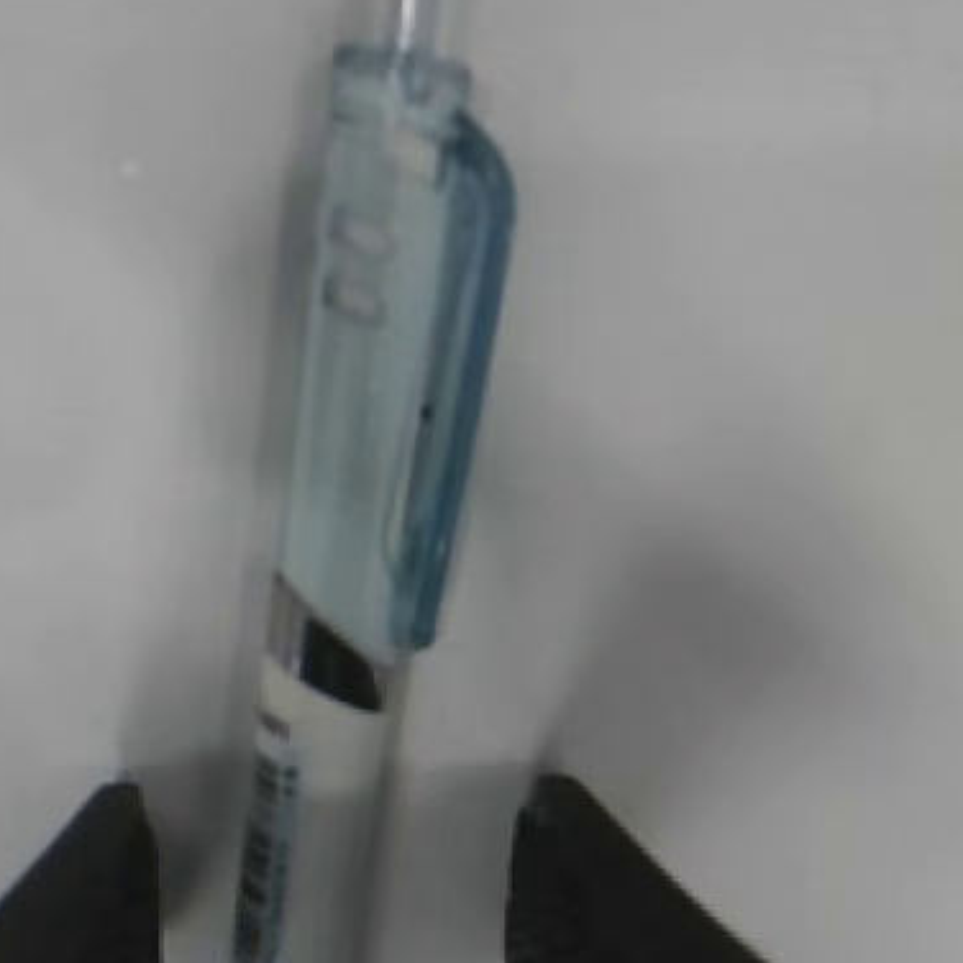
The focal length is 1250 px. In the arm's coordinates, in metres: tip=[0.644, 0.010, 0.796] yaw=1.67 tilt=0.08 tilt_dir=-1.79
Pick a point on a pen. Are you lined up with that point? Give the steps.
Pen: pixel (359, 682)
Spot straight below the gripper: (326, 817)
Gap right in the picture: about 0.004 m
Gap up in the picture: about 0.018 m
Picture right, in the arm's axes = (cos(yaw), sin(yaw)) = (cos(1.67), sin(1.67)) = (-0.099, 0.995)
Picture up, in the arm's axes = (-sin(yaw), cos(yaw)) = (-0.995, -0.099)
Move = gap right * picture right + gap up * picture up = 0.004 * (-0.099, 0.995) + 0.018 * (-0.995, -0.099) = (-0.018, 0.002) m
Goal = tip + move = (0.644, 0.010) + (-0.018, 0.002) = (0.626, 0.012) m
Length of the move = sqrt((-0.018)^2 + 0.002^2) = 0.018 m
Lined up (within 0.02 m)? 0.018 < 0.02, so yes
